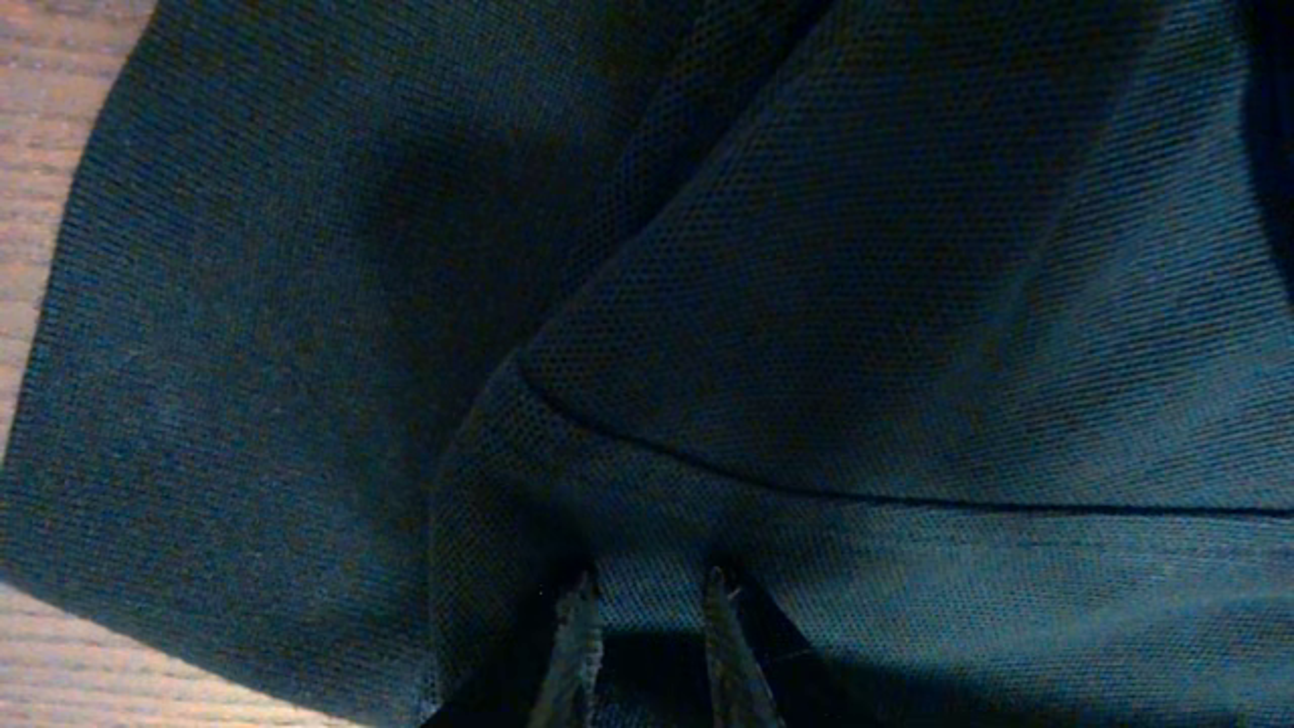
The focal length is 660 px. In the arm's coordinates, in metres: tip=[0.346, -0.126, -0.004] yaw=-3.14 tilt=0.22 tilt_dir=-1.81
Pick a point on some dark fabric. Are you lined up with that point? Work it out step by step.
Dark fabric: at (654, 290)
Going straight down, the gripper lands at: (643, 581)
Offset right in the image: about 0.001 m
Offset up in the image: about 0.045 m
Image right, in the arm's axes = (cos(yaw), sin(yaw)) = (cos(-3.14), sin(-3.14)) = (-1.000, -0.002)
Image up, in the arm's axes = (-sin(yaw), cos(yaw)) = (0.002, -1.000)
Move = offset right * image right + offset up * image up = 0.001 * (-1.000, -0.002) + 0.045 * (0.002, -1.000) = (-0.001, -0.045) m
Goal = tip + move = (0.346, -0.126) + (-0.001, -0.045) = (0.345, -0.171) m
Length of the move = sqrt((-0.001)^2 + (-0.045)^2) = 0.045 m
Lined up (within 0.02 m)? 0.045 >= 0.02, so no
